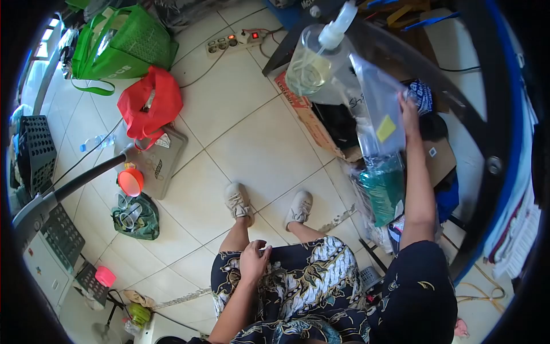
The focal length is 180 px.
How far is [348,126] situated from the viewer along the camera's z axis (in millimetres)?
600

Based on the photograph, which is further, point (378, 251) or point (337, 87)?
point (378, 251)

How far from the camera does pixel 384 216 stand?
0.64 metres

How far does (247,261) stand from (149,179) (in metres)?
0.60

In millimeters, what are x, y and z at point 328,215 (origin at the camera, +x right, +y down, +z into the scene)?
(299, 293, 960)

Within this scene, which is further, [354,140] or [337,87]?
[354,140]

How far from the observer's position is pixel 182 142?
2.151ft

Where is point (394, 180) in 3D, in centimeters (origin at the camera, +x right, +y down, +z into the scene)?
(42.4, 5.7, 53.5)

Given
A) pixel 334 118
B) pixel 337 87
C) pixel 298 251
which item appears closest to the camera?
pixel 298 251

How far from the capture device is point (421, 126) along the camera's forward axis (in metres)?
0.60

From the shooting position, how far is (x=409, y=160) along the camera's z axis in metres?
0.32

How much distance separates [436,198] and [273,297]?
0.75 metres

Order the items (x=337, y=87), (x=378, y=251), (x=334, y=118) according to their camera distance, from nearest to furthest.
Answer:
(x=337, y=87) < (x=334, y=118) < (x=378, y=251)

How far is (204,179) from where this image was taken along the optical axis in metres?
0.76

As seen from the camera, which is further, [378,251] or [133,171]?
[378,251]

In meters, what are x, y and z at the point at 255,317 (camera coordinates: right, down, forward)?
(-0.053, 0.377, 0.309)

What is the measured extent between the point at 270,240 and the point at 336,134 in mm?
677

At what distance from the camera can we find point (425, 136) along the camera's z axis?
586 millimetres

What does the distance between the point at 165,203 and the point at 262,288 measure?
0.66 metres

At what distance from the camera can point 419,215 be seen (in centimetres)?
26.2

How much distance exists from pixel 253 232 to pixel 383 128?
2.927ft

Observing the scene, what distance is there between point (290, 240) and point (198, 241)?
525 millimetres

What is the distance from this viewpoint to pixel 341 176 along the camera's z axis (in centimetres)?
87.5
